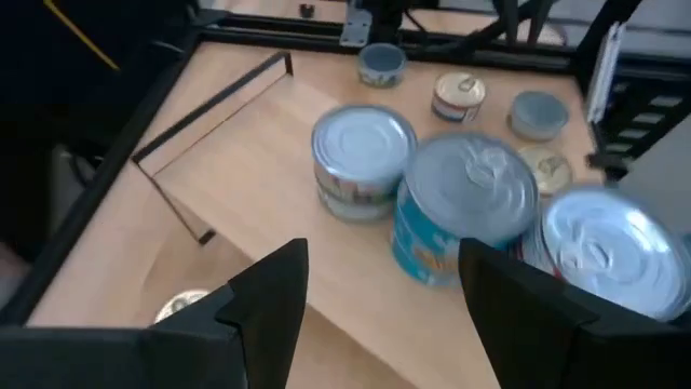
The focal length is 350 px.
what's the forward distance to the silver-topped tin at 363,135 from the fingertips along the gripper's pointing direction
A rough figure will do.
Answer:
0.19 metres
